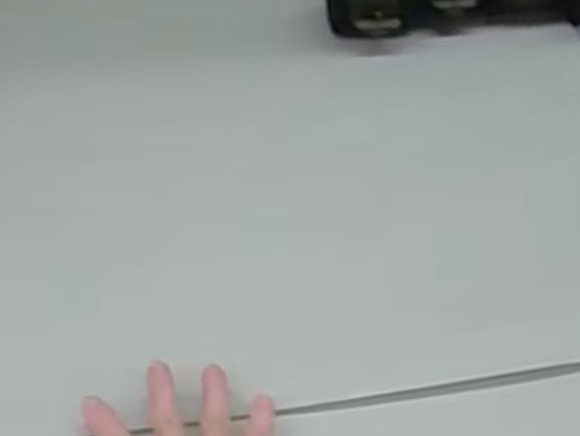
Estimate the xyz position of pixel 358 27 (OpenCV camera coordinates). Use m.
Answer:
(0.062, -0.172, 0.856)

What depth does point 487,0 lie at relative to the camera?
0.887m

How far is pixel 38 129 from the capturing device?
837 mm

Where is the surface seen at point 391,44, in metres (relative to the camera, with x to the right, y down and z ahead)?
(0.096, -0.164, 0.896)

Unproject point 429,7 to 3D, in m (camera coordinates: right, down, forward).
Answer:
(0.131, -0.198, 0.890)

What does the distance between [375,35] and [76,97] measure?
0.279m

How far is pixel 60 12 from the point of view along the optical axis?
0.954 metres

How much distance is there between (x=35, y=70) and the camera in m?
0.892

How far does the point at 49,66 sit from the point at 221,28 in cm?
17.0

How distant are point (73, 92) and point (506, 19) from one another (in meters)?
0.418

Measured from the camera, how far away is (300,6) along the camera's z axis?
938 millimetres

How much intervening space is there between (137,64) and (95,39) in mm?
57

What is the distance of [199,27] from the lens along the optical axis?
0.938 meters

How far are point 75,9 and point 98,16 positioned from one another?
0.027 meters

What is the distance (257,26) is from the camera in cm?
93.2

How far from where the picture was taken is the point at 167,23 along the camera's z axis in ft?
3.104

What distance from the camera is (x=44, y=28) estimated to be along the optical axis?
0.937 meters
